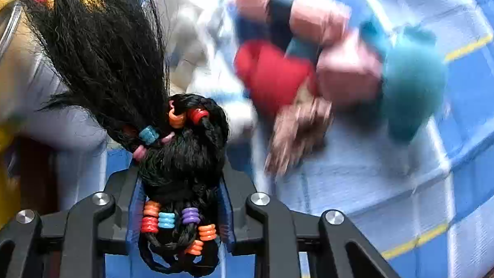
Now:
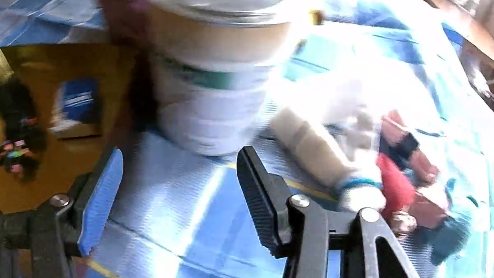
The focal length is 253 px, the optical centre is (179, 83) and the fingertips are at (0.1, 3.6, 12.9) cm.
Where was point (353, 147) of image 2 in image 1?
[192, 67]
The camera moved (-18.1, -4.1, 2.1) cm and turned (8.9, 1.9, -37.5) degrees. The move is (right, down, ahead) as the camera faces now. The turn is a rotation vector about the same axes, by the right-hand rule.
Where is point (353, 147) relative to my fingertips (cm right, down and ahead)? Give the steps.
Same point in image 1: (192, 67)
Lens distortion: too large to triangulate
Estimated depth ~ 21.0 cm
Right of the camera ~ 18.0 cm
Down from the camera ~ 6.6 cm
From the fingertips = (right, down, depth) - fingertips = (18.0, 6.6, 21.0) - (0.1, 3.6, 12.9) = (17.9, 3.0, 8.1) cm
Is that point where the fingertips would close? no
